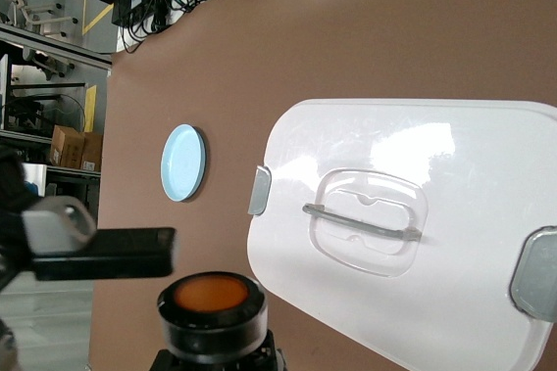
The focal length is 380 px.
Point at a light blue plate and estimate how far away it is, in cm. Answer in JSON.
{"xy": [182, 162], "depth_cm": 93.7}
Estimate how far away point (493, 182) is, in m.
0.29
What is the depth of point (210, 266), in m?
0.84
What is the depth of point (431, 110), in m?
0.33
